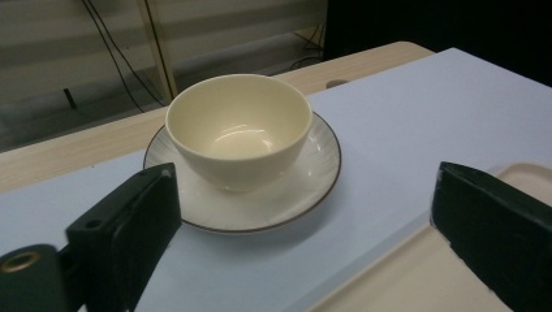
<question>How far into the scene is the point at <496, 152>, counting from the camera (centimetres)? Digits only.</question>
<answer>32</answer>
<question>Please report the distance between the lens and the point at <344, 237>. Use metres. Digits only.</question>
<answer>0.24</answer>
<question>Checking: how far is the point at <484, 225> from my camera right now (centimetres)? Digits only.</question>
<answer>7</answer>
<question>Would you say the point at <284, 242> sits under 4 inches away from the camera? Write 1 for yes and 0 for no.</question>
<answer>0</answer>
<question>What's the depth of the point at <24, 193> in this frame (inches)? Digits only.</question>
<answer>10</answer>
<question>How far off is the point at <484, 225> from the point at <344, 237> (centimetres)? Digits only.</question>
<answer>17</answer>
